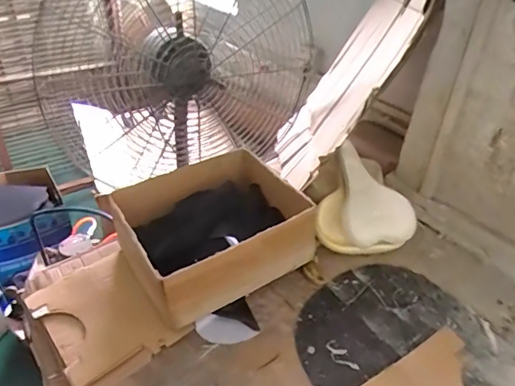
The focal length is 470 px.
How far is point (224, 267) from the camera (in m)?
0.865
